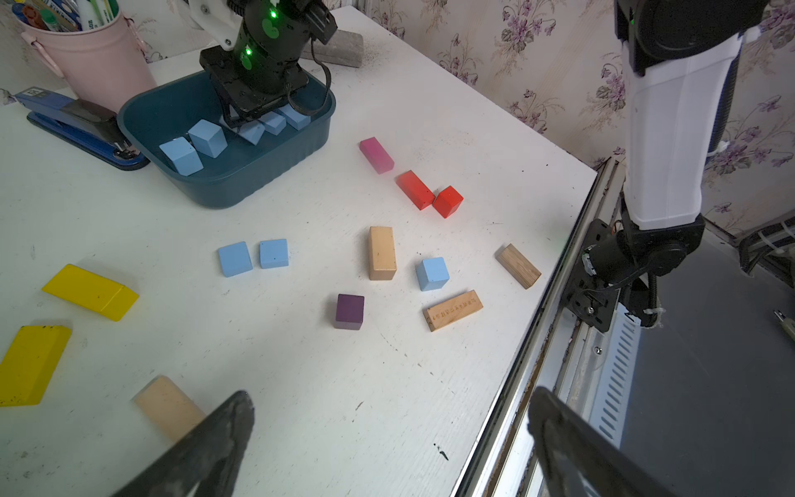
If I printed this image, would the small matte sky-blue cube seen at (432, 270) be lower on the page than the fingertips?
no
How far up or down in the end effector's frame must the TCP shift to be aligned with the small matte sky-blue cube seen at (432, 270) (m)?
down by 0.097 m
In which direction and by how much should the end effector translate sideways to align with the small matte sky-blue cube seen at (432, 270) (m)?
right by 0.049 m
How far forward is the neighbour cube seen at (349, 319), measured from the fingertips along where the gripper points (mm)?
171 mm
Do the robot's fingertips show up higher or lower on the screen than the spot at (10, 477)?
higher
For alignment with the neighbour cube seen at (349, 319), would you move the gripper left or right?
left
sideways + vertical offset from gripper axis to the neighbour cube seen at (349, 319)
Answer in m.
left by 0.047 m / down by 0.115 m
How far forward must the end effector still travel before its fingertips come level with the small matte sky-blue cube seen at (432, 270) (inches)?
9.3 in
